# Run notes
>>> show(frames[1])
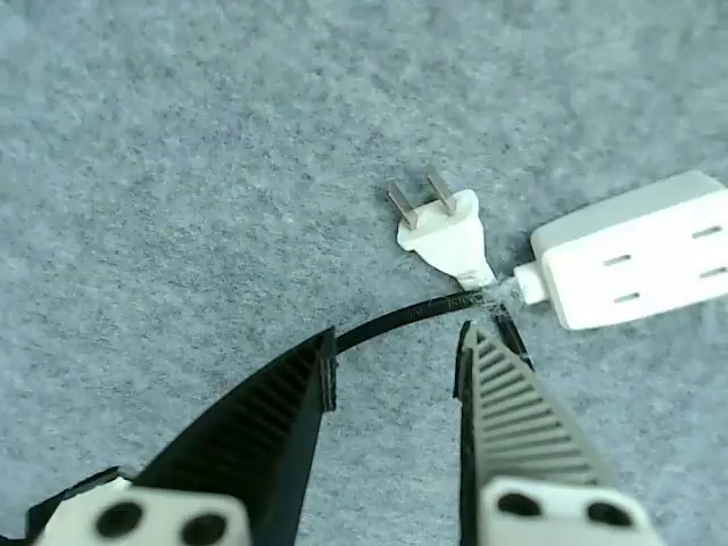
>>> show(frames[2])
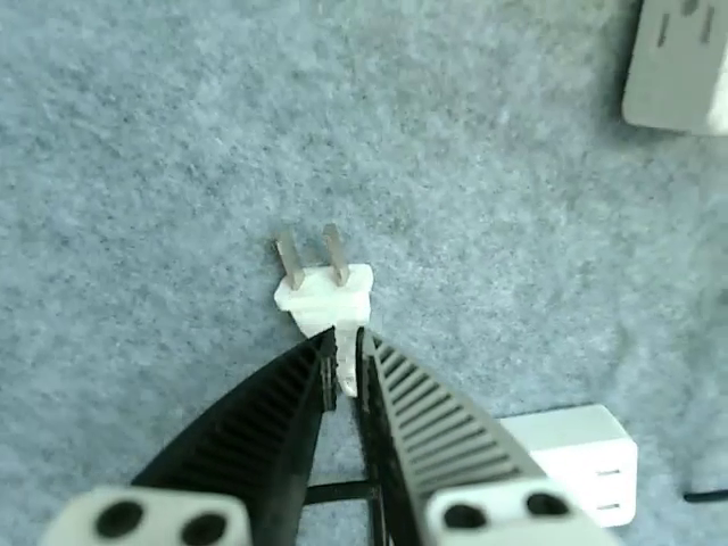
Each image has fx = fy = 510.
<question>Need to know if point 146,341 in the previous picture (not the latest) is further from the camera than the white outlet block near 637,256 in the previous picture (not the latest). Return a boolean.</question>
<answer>True</answer>
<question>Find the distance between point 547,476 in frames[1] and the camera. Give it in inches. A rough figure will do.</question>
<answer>Roughly 3 inches from the viewpoint.</answer>
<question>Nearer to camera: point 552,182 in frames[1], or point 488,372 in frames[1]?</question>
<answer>That's point 488,372 in frames[1].</answer>
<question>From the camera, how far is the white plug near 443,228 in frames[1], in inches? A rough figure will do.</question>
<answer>It's roughly 6 inches from the lens.</answer>
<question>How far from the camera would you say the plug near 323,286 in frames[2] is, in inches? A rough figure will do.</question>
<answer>The plug near 323,286 in frames[2] sits about 5 inches away.</answer>
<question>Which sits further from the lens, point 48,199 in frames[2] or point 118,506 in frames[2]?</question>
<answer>Point 48,199 in frames[2].</answer>
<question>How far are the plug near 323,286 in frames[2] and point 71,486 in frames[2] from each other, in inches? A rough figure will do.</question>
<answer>Straight line: 4 inches.</answer>
